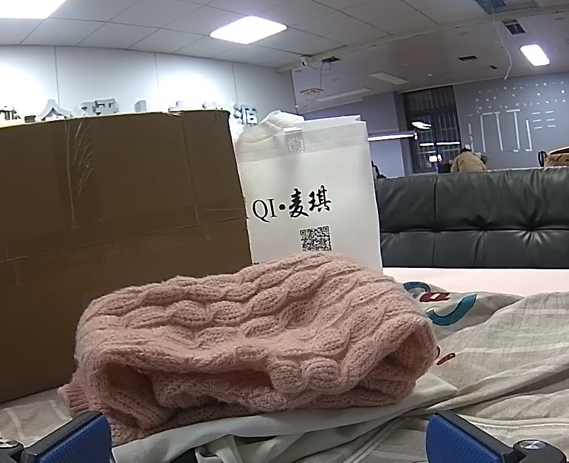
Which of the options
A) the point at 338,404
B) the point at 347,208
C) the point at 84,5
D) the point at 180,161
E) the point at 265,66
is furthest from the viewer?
the point at 265,66

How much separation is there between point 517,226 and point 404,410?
1398 millimetres

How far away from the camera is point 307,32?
4775 mm

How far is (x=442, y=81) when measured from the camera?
5886mm

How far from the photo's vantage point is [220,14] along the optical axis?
159.81 inches

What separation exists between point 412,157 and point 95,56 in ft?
12.219

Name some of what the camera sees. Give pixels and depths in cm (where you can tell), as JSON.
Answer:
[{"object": "brown cardboard box", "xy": [66, 255], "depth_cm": 46.7}, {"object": "white bag", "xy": [316, 203], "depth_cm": 69.6}, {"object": "white garment", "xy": [283, 433], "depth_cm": 25.4}, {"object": "folded pink knit sweater", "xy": [256, 334]}]

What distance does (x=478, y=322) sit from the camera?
0.400 metres

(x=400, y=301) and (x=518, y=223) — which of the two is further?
(x=518, y=223)

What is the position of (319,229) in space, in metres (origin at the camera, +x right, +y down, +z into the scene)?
(0.051, -0.003, 0.708)

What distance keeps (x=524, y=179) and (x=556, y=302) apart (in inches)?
51.18

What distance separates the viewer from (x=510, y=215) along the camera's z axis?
4.942 ft

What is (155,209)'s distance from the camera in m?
0.532

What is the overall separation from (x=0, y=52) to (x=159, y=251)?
4.086m

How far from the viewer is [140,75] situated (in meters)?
4.586

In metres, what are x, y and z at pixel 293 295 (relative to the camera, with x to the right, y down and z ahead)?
(0.006, 0.043, 0.329)

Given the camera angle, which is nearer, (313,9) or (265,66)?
(313,9)

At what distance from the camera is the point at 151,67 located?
15.319 ft
